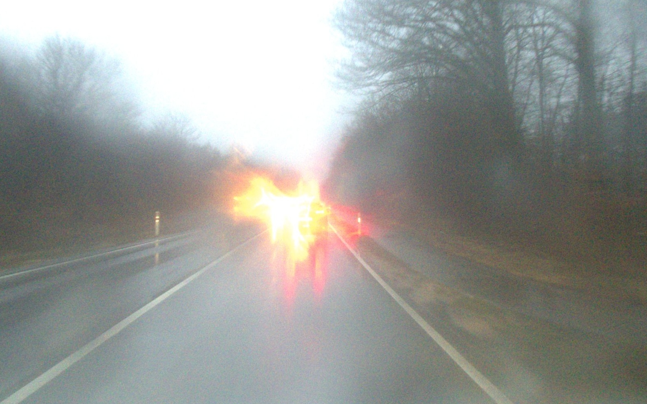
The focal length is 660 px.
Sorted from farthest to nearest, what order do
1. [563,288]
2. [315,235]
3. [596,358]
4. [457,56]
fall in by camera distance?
[457,56] → [315,235] → [563,288] → [596,358]

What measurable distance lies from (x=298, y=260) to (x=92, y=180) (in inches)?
779

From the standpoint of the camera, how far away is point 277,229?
24.6 meters

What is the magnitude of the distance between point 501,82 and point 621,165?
42.3 feet

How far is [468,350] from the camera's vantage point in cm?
676

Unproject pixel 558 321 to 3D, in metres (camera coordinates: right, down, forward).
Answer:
(2.97, 1.45, 8.39)

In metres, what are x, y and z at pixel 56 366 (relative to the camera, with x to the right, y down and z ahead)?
(-2.40, 1.41, 5.88)

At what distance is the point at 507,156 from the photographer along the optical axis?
30248mm

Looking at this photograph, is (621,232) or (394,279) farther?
(621,232)

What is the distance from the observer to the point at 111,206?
41465 mm

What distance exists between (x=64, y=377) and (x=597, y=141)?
17937 millimetres

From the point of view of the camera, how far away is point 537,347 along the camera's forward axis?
7155 mm

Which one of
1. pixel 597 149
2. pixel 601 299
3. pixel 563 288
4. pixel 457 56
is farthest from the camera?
pixel 457 56

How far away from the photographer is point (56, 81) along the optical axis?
1419 inches

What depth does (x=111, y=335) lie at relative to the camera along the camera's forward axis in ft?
24.3

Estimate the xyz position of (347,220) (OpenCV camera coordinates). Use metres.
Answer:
(1.08, 0.81, 29.75)

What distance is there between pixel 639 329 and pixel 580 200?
41.7 feet

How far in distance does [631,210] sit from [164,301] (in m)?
12.4

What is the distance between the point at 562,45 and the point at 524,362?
51.8ft

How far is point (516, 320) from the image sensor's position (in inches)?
347

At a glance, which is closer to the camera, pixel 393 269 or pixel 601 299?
pixel 601 299

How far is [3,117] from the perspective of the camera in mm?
33640

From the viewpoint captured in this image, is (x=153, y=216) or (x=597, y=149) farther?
(x=153, y=216)
